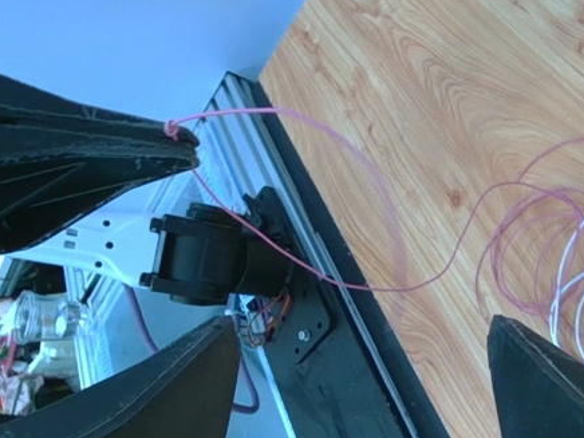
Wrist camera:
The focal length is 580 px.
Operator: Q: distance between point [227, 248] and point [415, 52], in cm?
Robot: Estimated: 24 cm.
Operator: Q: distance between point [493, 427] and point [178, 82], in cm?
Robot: Estimated: 60 cm.
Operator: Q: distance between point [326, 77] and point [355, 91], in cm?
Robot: Estimated: 6 cm.
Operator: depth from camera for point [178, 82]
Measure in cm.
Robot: 79 cm or so.
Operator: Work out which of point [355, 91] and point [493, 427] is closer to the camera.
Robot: Closer: point [493, 427]
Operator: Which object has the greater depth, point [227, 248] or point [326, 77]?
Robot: Point [326, 77] is more distant.
